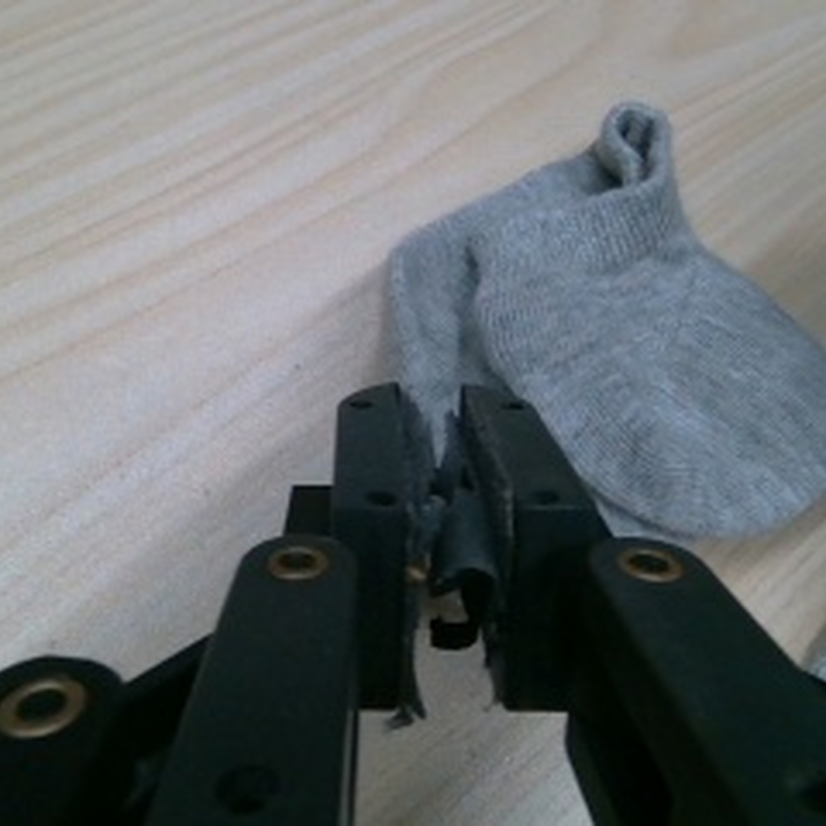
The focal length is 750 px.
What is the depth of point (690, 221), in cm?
16.6
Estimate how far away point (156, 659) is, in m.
0.112
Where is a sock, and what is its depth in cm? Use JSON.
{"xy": [710, 421], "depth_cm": 13.2}
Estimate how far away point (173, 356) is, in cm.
13.6
